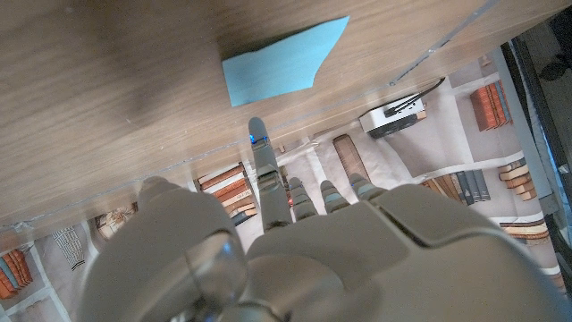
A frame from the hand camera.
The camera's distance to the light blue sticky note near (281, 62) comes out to 134 mm.
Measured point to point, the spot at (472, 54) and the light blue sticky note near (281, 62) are 386 mm apart.
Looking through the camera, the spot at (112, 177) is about 256 mm away.
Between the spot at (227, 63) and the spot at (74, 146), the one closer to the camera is the spot at (227, 63).
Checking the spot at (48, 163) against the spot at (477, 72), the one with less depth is the spot at (48, 163).
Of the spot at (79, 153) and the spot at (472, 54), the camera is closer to the spot at (79, 153).
